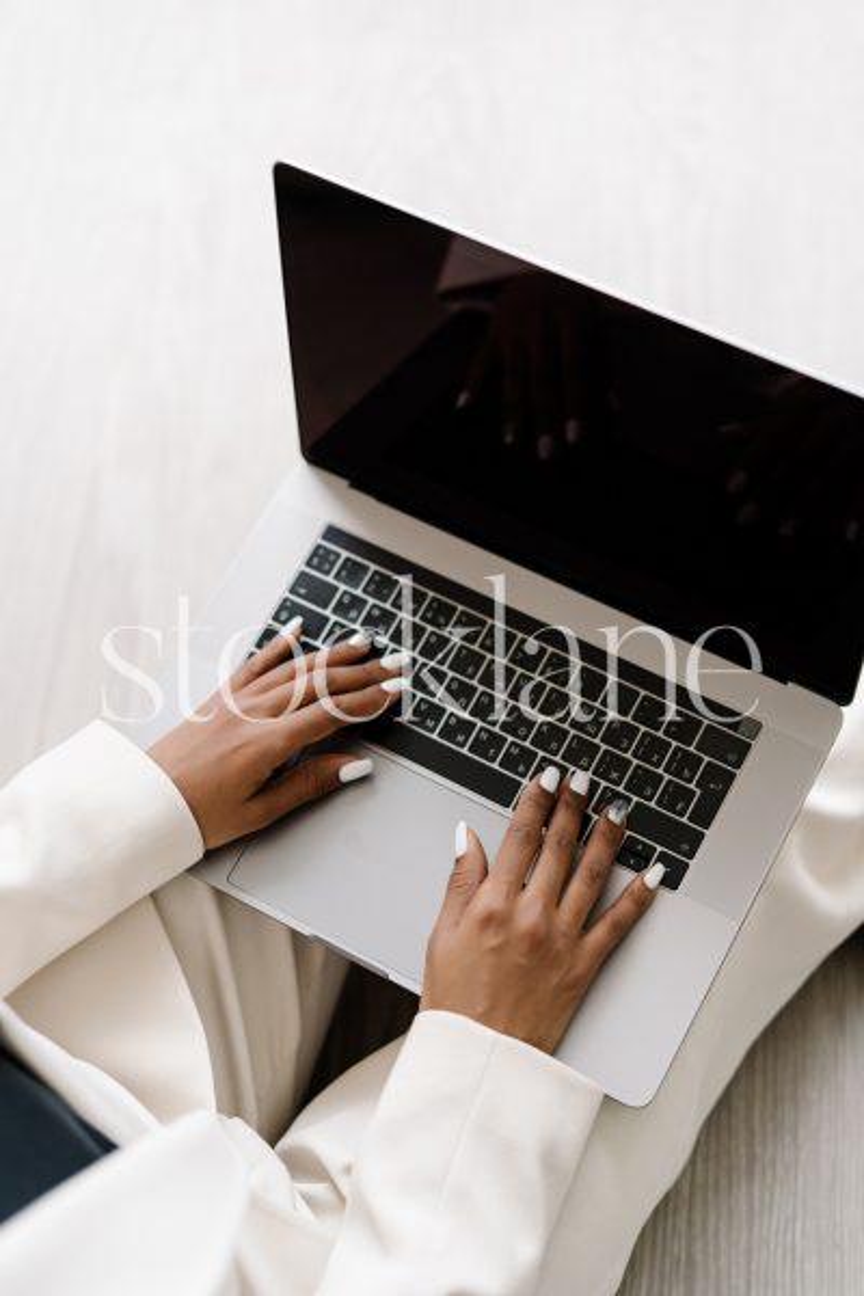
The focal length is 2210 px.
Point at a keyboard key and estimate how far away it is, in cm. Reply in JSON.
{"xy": [450, 763], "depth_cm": 118.7}
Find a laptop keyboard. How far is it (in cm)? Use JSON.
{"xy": [523, 700], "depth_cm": 119.6}
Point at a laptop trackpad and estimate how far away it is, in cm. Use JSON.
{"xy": [368, 865], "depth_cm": 117.1}
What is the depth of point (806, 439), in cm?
103.8
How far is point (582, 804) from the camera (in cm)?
116.6
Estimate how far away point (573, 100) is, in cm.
146.8
